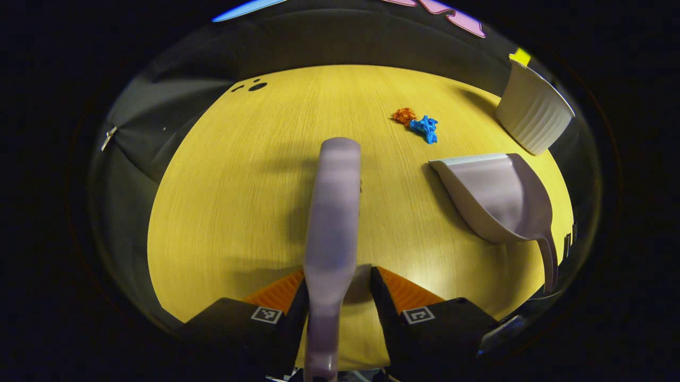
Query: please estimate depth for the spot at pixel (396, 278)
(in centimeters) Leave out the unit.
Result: 10.8
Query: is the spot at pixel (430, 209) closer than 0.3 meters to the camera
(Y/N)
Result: Y
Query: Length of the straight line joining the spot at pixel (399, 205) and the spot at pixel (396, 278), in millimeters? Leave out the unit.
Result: 87
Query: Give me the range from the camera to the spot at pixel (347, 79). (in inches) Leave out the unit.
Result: 11.6
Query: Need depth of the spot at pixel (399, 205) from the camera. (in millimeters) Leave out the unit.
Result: 169
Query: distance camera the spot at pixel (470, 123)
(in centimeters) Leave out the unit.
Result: 22.6
